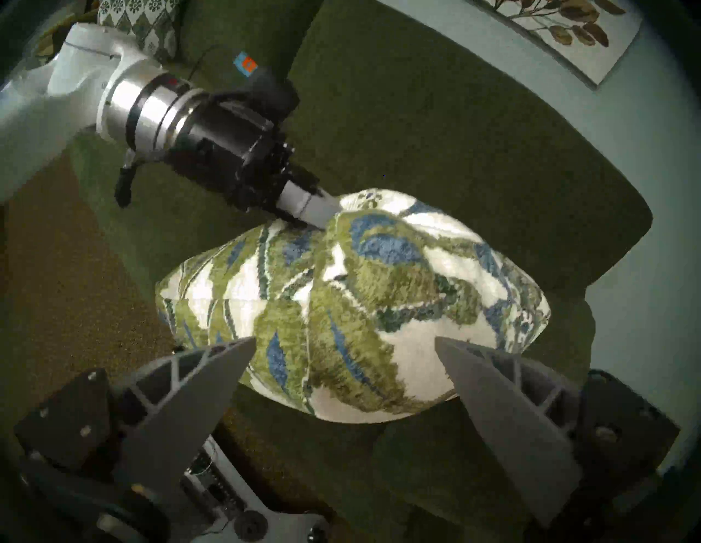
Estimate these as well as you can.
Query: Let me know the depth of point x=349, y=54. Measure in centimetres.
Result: 61.4 centimetres
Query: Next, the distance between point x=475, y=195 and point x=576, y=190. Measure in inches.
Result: 8.4 inches
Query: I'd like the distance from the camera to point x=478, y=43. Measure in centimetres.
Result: 68.8 centimetres
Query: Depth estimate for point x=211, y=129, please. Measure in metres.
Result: 0.181 metres
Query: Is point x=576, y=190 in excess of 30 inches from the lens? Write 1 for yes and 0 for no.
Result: 0
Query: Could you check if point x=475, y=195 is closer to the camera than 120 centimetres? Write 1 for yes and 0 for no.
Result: 1
